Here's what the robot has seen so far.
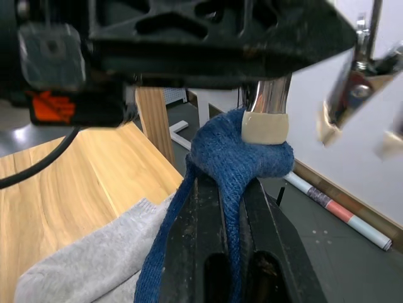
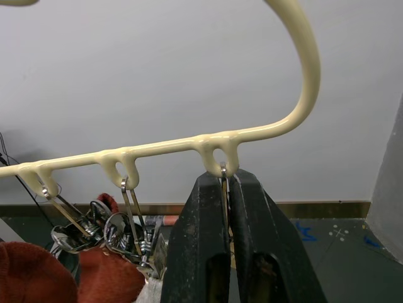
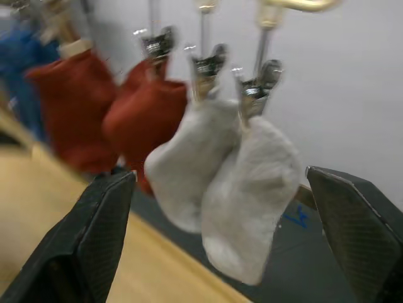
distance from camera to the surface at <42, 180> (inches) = 13.3
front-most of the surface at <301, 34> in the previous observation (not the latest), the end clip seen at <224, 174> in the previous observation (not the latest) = surface at <301, 34> in the previous observation (not the latest)
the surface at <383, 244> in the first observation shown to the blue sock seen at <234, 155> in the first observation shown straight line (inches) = 43.6
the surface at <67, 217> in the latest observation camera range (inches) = 2.6
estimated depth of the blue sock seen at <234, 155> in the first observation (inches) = 3.2
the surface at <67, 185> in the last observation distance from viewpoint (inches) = 13.1
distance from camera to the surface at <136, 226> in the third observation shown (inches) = 11.8
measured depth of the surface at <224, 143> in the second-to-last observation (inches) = 3.4
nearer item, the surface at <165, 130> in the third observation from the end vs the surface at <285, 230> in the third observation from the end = surface at <285, 230> in the third observation from the end
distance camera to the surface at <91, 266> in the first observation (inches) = 9.9
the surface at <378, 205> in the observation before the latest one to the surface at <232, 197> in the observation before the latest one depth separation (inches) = 32.3
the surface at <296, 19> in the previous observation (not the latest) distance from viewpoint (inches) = 2.5
